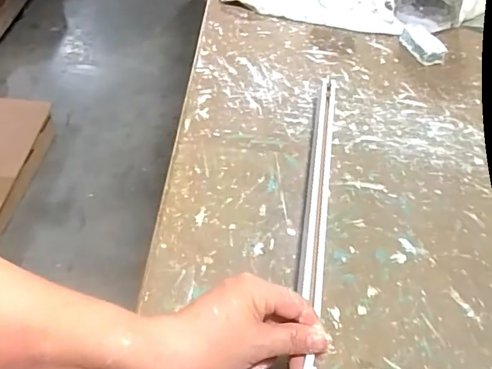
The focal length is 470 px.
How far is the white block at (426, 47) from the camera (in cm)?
70.6
